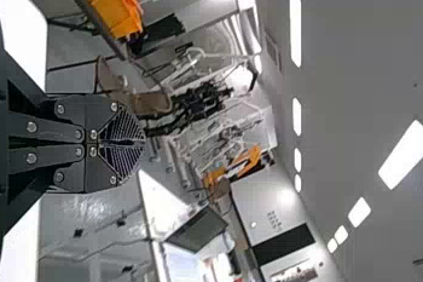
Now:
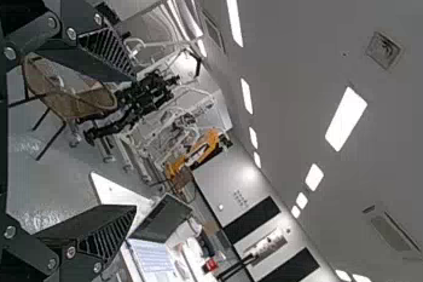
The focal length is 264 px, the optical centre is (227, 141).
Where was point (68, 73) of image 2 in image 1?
[133, 73]
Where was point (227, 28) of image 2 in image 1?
[287, 48]
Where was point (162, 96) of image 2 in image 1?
[214, 105]
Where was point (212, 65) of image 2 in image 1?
[265, 82]
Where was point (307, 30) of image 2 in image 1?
[374, 56]
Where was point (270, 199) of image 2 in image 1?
[305, 226]
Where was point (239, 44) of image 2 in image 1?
[297, 64]
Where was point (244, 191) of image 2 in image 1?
[279, 213]
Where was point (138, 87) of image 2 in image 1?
[192, 95]
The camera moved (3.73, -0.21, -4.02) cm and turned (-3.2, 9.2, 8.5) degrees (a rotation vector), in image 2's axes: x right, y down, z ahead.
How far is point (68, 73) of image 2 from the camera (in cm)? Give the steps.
In image 1: (133, 73)
Lens distortion: small
Without the rotation = (133, 73) rotated by (3.2, -9.2, -8.5) degrees = (69, 70)
Parallax in y = 70 - 73 = -3 px, too small to triangulate
Estimated depth ≈ 391.4 cm
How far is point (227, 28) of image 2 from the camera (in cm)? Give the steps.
In image 1: (287, 48)
Lens distortion: small
Without the rotation = (287, 48) rotated by (3.2, -9.2, -8.5) degrees = (229, 28)
Parallax in x = 229 - 227 = 2 px, too small to triangulate
Estimated depth ≈ 470.4 cm
